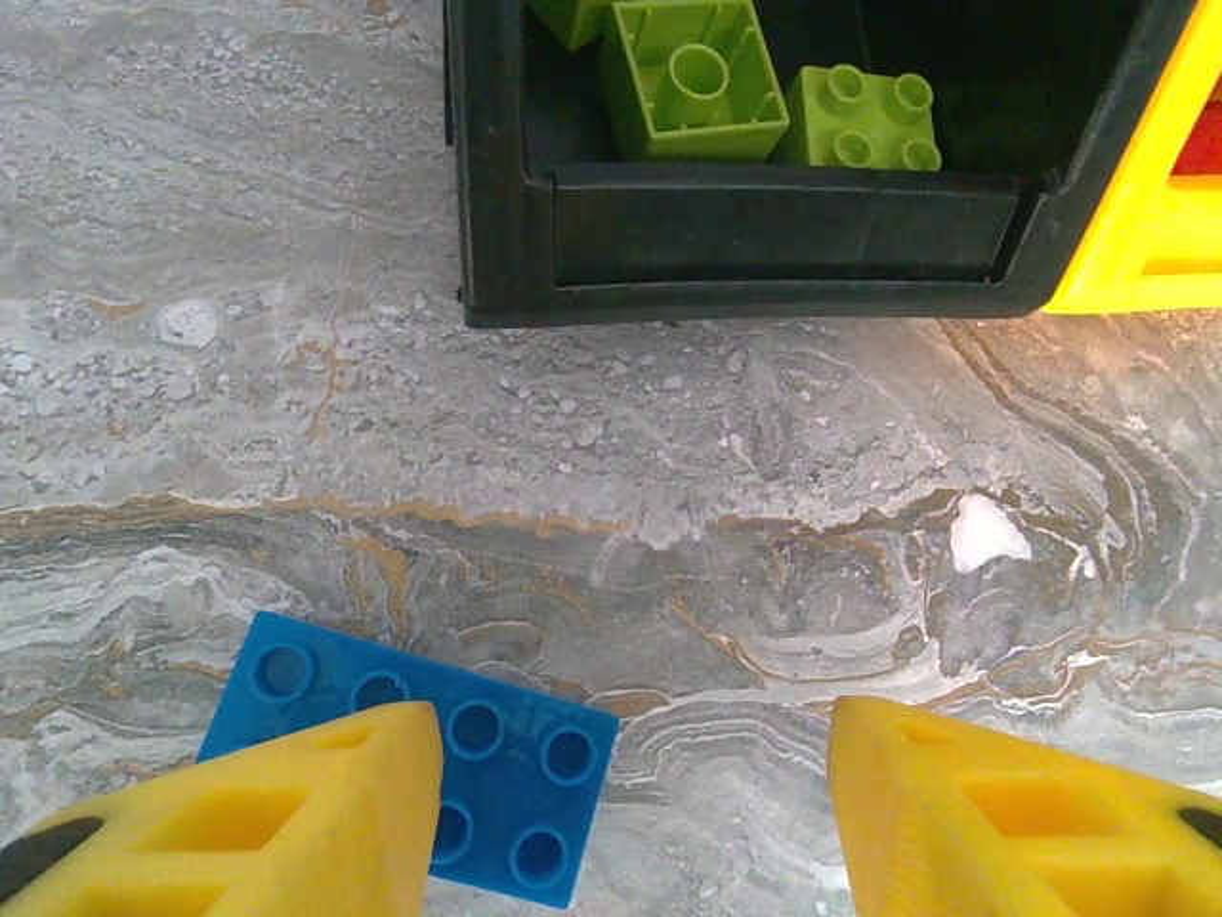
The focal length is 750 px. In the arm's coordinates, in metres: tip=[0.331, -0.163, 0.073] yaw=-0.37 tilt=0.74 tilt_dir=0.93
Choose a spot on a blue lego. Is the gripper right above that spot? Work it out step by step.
Blue lego: at (527, 753)
Spot straight below the gripper: (581, 719)
Gap right in the picture ≈ -0.009 m
Gap up in the picture ≈ -0.005 m
Picture right, in the arm's axes = (cos(yaw), sin(yaw)) = (cos(-0.37), sin(-0.37)) = (0.932, -0.362)
Picture up, in the arm's axes = (-sin(yaw), cos(yaw)) = (0.362, 0.932)
Move = gap right × picture right + gap up × picture up = -0.009 × (0.932, -0.362) + (-0.005) × (0.362, 0.932) = (-0.010, -0.001) m
Target = tip + move = (0.331, -0.163) + (-0.010, -0.001) = (0.321, -0.164) m
Length of the move = √((-0.010)² + (-0.001)²) = 0.010 m
Lined up (within 0.02 m)? 0.010 < 0.02, so yes
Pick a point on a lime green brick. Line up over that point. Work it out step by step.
Lime green brick: at (690, 77)
Spot straight below the gripper: (581, 719)
Gap right in the picture ≈ 0.022 m
Gap up in the picture ≈ 0.132 m
Picture right, in the arm's axes = (cos(yaw), sin(yaw)) = (cos(-0.37), sin(-0.37)) = (0.932, -0.362)
Picture up, in the arm's axes = (-sin(yaw), cos(yaw)) = (0.362, 0.932)
Move = gap right × picture right + gap up × picture up = 0.022 × (0.932, -0.362) + 0.132 × (0.362, 0.932) = (0.068, 0.115) m
Target = tip + move = (0.331, -0.163) + (0.068, 0.115) = (0.399, -0.048) m
Length of the move = √(0.068² + 0.115²) = 0.134 m
Lined up already (within 0.02 m)? 0.134 ≥ 0.02, so no
